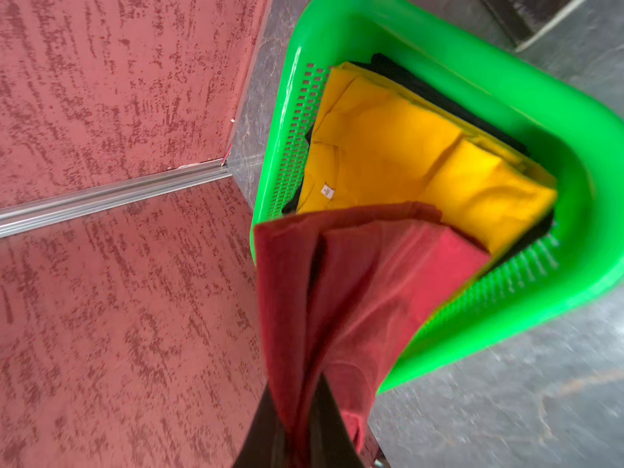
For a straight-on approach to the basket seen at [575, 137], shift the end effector 13.7 cm to the right and 6.8 cm up.
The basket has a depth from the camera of 12.8 cm.
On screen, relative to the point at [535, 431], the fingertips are higher.
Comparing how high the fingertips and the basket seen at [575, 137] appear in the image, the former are lower.
